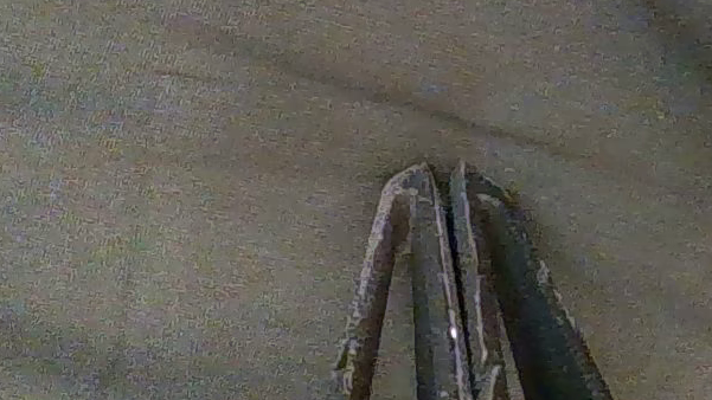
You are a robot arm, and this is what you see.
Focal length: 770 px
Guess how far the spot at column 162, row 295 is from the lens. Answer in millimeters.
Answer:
134 mm.
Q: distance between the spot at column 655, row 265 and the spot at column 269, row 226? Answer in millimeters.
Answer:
65 mm.
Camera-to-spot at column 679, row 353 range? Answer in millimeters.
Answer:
123 mm.
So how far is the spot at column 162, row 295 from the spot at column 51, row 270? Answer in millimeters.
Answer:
20 mm.
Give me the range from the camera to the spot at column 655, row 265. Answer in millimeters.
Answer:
123 mm.
